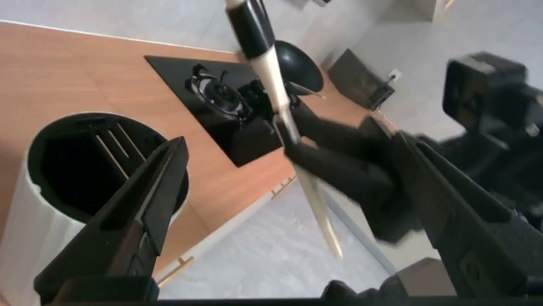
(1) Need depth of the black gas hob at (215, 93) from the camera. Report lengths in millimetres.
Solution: roughly 836 millimetres
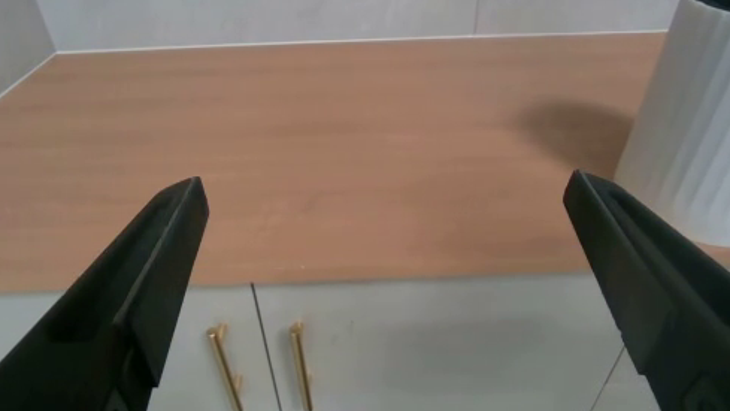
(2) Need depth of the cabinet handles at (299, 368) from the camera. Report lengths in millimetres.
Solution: roughly 500 millimetres
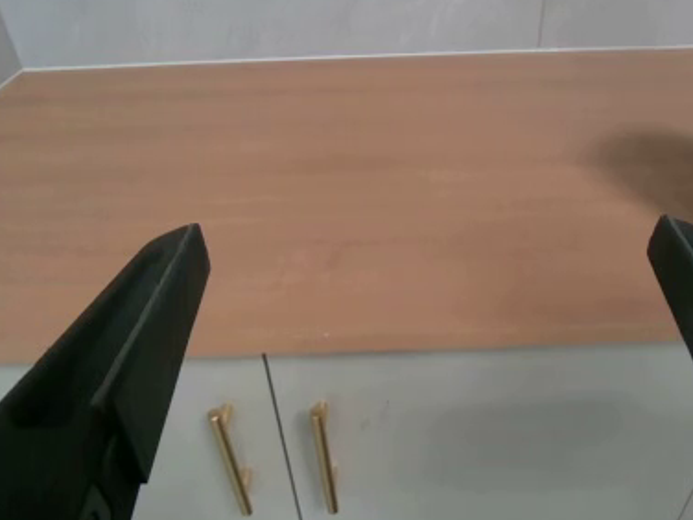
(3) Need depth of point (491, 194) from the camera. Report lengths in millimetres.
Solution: roughly 571 millimetres
